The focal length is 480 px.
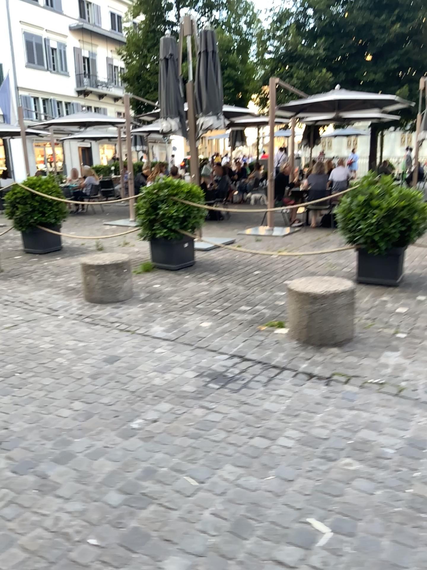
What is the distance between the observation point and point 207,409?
2.60 m

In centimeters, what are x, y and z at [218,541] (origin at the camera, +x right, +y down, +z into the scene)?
(2, 92, 167)

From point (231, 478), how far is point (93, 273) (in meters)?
3.05

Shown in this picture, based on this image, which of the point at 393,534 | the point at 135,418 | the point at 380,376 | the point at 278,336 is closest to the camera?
the point at 393,534

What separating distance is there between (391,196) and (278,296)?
156cm

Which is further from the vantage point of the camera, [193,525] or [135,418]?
[135,418]

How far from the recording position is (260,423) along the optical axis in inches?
96.7

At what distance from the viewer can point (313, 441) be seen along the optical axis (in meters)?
2.29

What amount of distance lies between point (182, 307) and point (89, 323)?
0.88 m

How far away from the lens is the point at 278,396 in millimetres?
2748

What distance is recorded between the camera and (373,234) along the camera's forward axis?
15.7 feet

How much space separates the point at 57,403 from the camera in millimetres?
2693

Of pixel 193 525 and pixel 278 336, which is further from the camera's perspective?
pixel 278 336

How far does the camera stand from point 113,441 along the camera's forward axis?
231cm

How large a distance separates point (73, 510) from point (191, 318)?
2396 mm

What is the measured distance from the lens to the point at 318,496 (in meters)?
1.89

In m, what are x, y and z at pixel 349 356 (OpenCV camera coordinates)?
(0.94, 0.53, 3.29)

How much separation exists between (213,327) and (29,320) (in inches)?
62.8

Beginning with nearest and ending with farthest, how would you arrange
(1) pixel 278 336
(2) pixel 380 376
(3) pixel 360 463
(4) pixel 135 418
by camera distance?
1. (3) pixel 360 463
2. (4) pixel 135 418
3. (2) pixel 380 376
4. (1) pixel 278 336

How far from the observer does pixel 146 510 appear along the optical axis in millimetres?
1835

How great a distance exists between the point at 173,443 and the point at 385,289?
325 centimetres

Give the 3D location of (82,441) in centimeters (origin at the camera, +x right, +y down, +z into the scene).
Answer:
(-63, 78, 231)
